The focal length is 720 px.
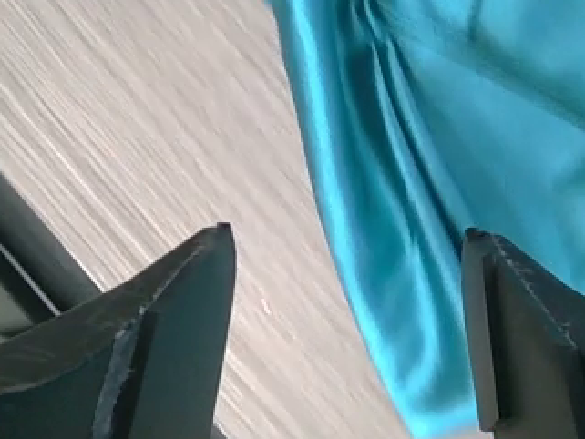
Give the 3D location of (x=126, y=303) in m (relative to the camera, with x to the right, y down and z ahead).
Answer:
(-0.023, 0.011, 0.103)

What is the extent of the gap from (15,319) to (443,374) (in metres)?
0.19

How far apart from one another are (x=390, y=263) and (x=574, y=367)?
156 millimetres

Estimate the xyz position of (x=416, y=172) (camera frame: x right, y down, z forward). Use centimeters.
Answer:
(4.0, -1.5, 22.5)

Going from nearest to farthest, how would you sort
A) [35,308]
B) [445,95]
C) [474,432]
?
[445,95] < [474,432] < [35,308]

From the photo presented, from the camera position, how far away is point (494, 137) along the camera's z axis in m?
0.22

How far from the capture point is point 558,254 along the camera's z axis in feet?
0.72

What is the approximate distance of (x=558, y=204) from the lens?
216 millimetres

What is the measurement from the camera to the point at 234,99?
254 mm

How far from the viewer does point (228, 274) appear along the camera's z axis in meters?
0.15

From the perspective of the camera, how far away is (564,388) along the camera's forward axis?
0.08m

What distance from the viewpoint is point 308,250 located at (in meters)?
0.26

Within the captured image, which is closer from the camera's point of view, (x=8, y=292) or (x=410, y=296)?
(x=410, y=296)

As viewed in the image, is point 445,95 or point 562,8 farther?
point 445,95

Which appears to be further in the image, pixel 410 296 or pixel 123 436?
pixel 410 296

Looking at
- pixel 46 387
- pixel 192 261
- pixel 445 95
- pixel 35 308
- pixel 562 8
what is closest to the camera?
pixel 46 387

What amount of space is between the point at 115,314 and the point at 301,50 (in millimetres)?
138

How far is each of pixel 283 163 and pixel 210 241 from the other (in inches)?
4.79

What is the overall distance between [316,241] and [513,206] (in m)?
0.07

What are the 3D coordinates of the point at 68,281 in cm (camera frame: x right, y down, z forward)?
(-9.4, 2.6, 31.5)

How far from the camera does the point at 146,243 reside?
28.9 cm

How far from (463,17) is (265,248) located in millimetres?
111

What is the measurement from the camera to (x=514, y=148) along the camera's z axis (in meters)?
0.21
